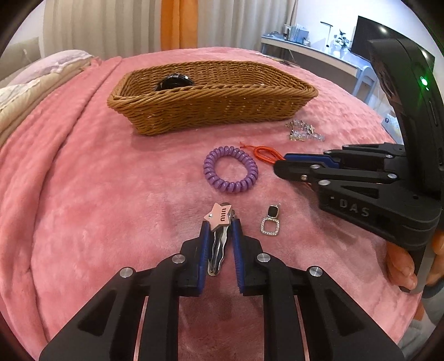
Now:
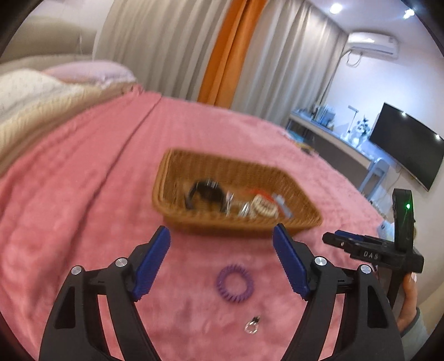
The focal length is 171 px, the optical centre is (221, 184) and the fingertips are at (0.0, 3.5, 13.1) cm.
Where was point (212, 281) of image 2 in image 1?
[198, 172]
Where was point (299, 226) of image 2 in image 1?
[293, 94]
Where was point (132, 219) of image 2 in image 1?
[98, 144]
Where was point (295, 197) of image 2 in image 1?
[280, 82]
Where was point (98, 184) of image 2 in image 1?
[63, 134]
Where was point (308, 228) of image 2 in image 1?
[305, 107]
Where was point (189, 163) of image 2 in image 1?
[153, 76]
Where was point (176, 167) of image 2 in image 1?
[140, 84]
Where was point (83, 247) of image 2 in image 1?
[50, 194]
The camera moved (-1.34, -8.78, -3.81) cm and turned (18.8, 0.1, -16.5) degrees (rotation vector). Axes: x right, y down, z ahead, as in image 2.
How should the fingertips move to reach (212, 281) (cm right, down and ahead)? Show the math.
Same point in image 1: (198, 172)
Lens distortion: too large to triangulate
Estimated depth ~ 18.8 cm
Right of the camera ~ -1.1 cm
Down from the camera ~ 12.1 cm
Offset = (right, down, depth) - fingertips = (-1.1, 12.1, 18.8) - (0.0, 3.5, 13.1) = (-1.1, 8.6, 5.7) cm
Between the fingers? no
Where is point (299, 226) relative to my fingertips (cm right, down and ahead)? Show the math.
Same point in image 1: (293, 94)
Lens distortion: too large to triangulate
Estimated depth ~ 23.8 cm
Right of the camera ~ 12.0 cm
Down from the camera ~ 6.5 cm
Offset = (right, down, depth) - fingertips = (12.0, 6.5, 23.8) - (0.0, 3.5, 13.1) = (12.0, 3.0, 10.7) cm
Between the fingers? no
